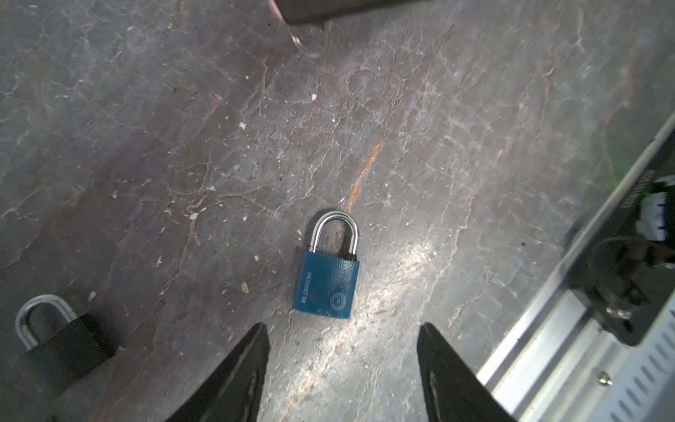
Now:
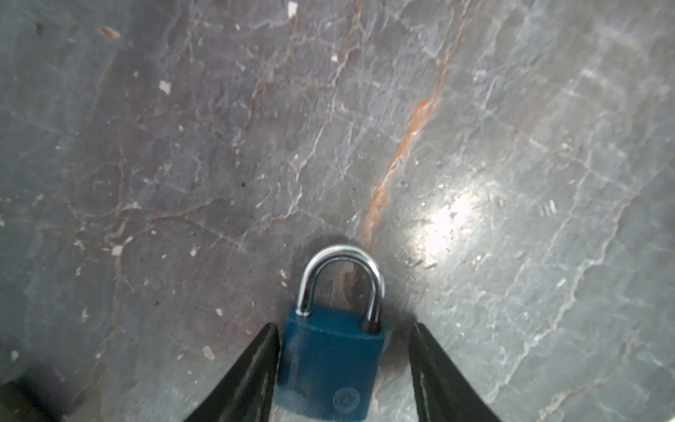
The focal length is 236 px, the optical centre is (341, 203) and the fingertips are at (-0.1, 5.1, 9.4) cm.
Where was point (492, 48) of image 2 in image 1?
[405, 123]
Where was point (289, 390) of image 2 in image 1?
[303, 297]
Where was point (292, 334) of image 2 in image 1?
[307, 260]
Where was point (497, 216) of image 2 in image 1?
[414, 201]
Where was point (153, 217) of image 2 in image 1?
[223, 195]
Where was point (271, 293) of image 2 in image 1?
[291, 245]
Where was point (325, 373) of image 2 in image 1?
[326, 281]
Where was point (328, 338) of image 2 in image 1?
[329, 260]
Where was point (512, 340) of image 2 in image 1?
[428, 273]
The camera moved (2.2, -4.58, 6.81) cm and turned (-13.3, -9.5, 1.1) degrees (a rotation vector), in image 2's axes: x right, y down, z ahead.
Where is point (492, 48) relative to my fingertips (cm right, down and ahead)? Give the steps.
Match in image 1: (405, 123)
Lens distortion: small
With the camera's turn undone = (405, 123) rotated by (13.3, 9.5, -1.1) degrees = (458, 45)
Disparity in x = 458 - 492 = -34 px
Pixels from centre = 458 - 341 = 117 px
Depth = (focal length × move right - pixels from centre × move ahead) / disparity = (236 × 2.2 - 117 × 6.81) / (-34) = (519.2 - 796.77) / (-34) = -277.57 / (-34) = 8.2 cm
Right of the camera ≈ 5.2 cm
Down from the camera ≈ -5.0 cm
Offset = (right, down, depth) - fingertips = (5.2, -5.0, 8.2) - (-0.1, 5.1, 9.4) = (5.3, -10.1, -1.2) cm
Between the fingers? no
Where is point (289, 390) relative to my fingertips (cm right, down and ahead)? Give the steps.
Match in image 1: (303, 297)
Lens distortion: small
With the camera's turn undone = (303, 297) rotated by (13.3, 9.5, -1.1) degrees = (345, 237)
Disparity in y = 237 - 390 = -153 px
Pixels from centre = 237 - 203 = 34 px
Depth = (focal length × move down - pixels from centre × move ahead) / disparity = (236 × (-4.58) - 34 × 6.81) / (-153) = (-1080.88 - 231.54) / (-153) = -1312.42 / (-153) = 8.6 cm
Right of the camera ≈ -1.9 cm
Down from the camera ≈ 6.4 cm
Offset = (right, down, depth) - fingertips = (-1.9, 6.4, 8.6) - (-0.1, 5.1, 9.4) = (-1.8, 1.3, -0.8) cm
Between the fingers? yes
